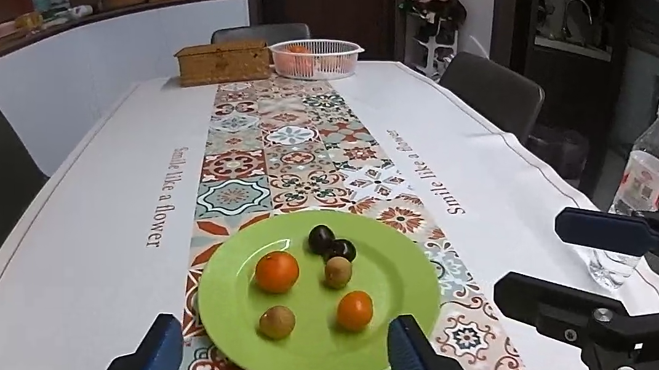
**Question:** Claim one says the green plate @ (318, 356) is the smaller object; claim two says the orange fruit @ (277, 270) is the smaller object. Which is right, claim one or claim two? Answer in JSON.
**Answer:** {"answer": "claim two"}

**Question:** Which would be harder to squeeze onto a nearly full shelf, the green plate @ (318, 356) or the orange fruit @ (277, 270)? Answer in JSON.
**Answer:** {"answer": "the green plate"}

